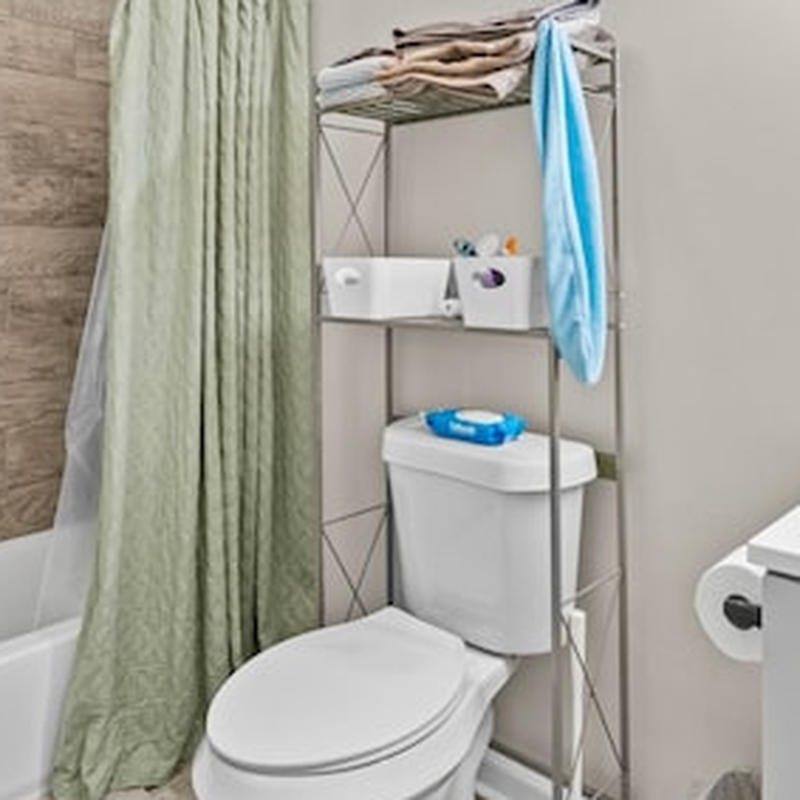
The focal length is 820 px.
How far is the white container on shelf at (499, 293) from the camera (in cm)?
156.5
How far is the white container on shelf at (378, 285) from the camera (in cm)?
177.6
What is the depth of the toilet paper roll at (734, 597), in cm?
105.7
